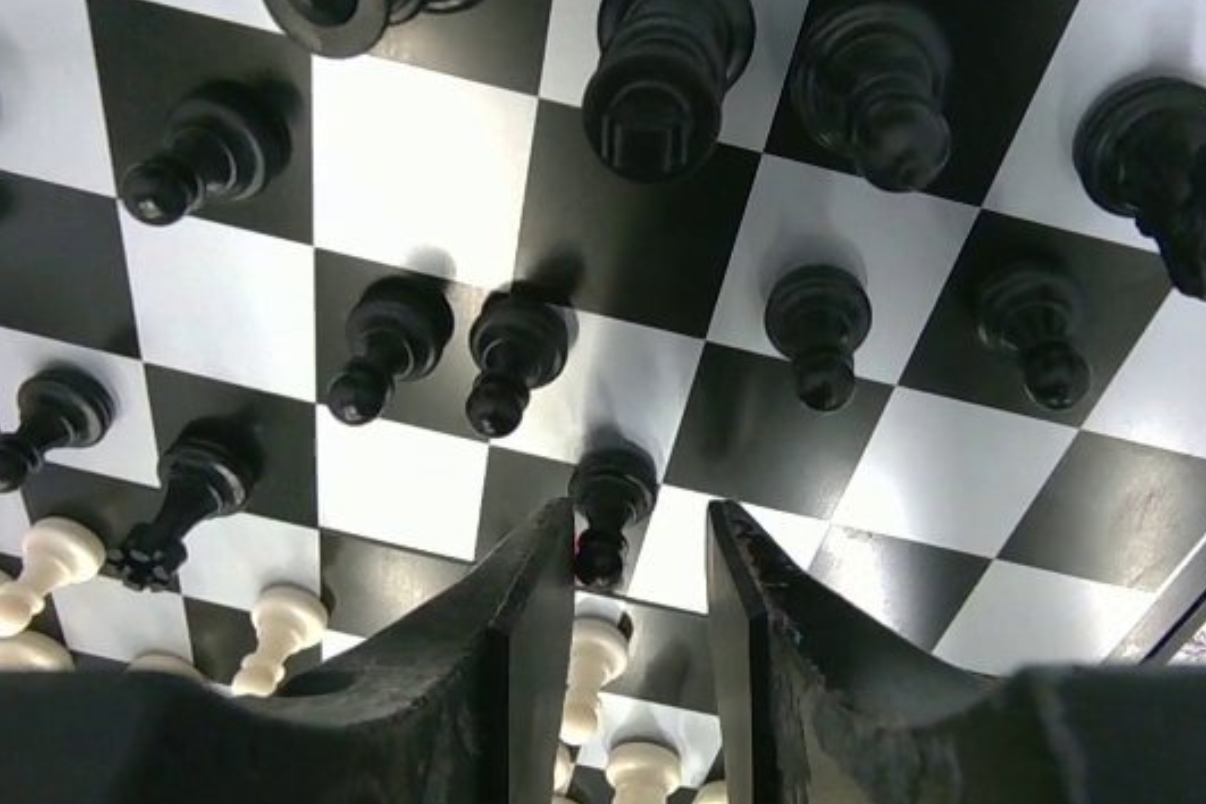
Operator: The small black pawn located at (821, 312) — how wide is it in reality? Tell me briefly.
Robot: Approximately 1.4 cm.
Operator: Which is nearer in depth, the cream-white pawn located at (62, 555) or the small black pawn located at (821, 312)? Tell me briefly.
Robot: Closer: the small black pawn
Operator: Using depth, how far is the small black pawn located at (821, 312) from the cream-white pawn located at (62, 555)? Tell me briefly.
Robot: 16.1 cm
